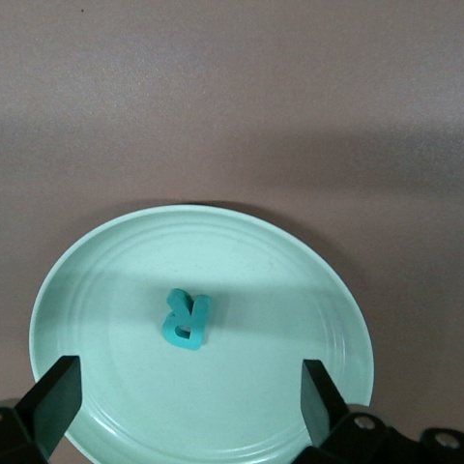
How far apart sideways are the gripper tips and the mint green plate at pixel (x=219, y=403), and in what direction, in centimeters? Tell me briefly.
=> Roughly 1.3 cm right for the mint green plate at pixel (x=219, y=403).
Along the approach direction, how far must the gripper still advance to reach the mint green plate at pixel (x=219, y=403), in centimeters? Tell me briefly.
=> Close to 7.7 cm.
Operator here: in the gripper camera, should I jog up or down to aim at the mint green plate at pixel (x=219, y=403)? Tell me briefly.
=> Down, in the image.
